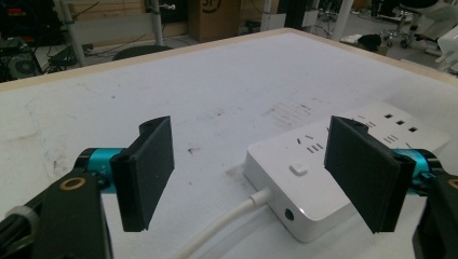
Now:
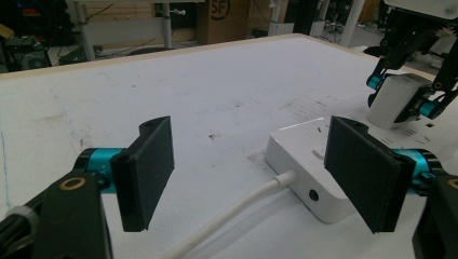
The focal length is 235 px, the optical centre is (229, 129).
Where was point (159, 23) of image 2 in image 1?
[149, 19]
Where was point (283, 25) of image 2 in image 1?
[275, 16]
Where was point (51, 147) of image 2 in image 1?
[22, 171]
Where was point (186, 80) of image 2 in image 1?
[168, 87]
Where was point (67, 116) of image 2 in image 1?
[42, 134]
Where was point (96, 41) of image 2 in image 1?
[85, 40]
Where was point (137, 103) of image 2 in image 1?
[116, 116]
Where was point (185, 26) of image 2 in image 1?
[176, 20]
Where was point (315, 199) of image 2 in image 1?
[291, 218]
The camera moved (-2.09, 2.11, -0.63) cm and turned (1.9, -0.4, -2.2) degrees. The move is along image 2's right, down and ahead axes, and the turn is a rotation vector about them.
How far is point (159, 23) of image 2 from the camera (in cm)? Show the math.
In image 1: (149, 19)
Lens distortion: small
Without the rotation = (149, 19) rotated by (-1.9, 0.4, 2.2) degrees = (156, 26)
Shift in x = 156 - 159 = -3 px, too small to triangulate
Estimated depth ≈ 174.5 cm
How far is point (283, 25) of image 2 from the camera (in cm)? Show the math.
In image 1: (275, 16)
Lens distortion: small
Without the rotation = (275, 16) rotated by (-1.9, 0.4, 2.2) degrees = (280, 27)
Shift in x = 280 - 283 = -3 px, too small to triangulate
Estimated depth ≈ 215.7 cm
